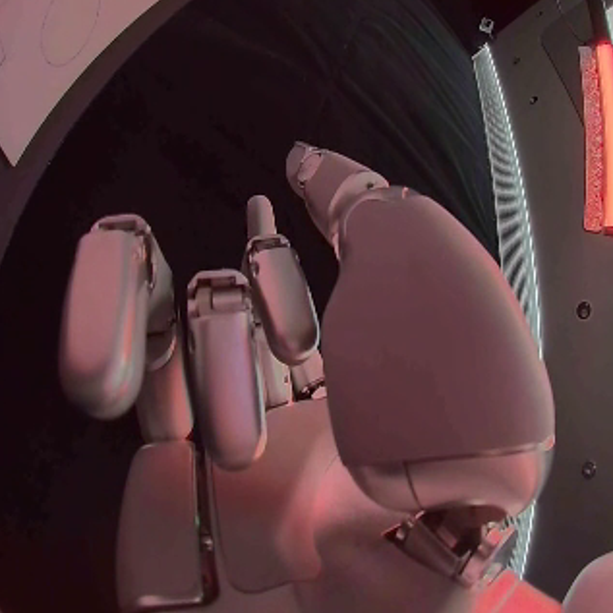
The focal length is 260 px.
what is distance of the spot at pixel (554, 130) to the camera Maybe 112.8 centimeters.
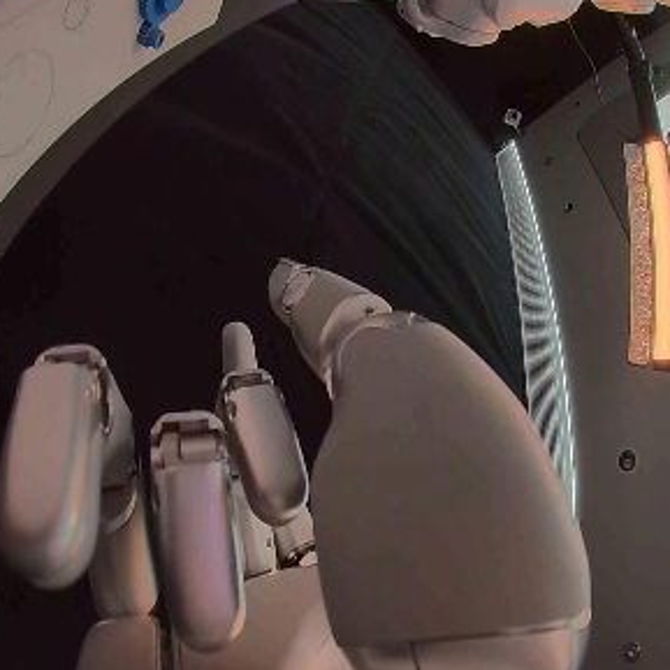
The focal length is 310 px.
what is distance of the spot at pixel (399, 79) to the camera Maybe 177.4 centimeters.
